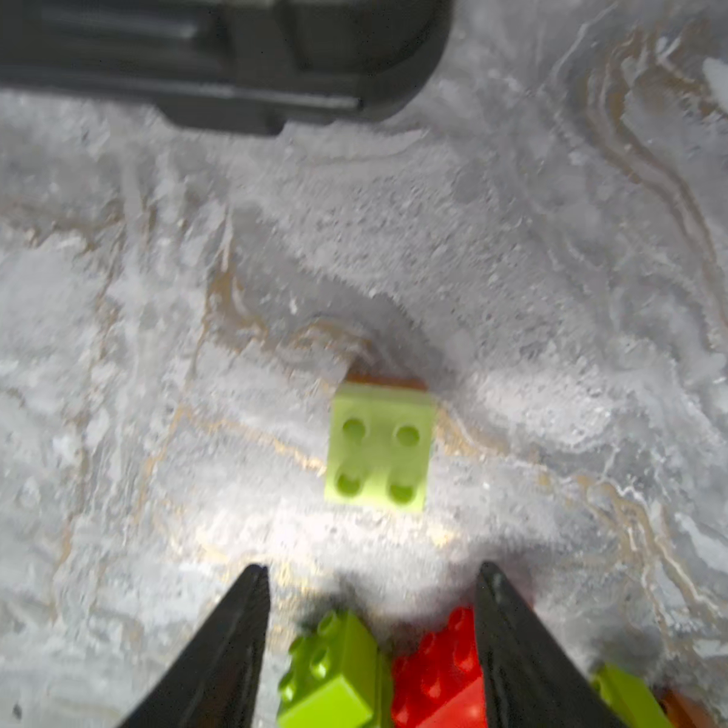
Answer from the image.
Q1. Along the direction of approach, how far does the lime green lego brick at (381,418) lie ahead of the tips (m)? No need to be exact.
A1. 0.04m

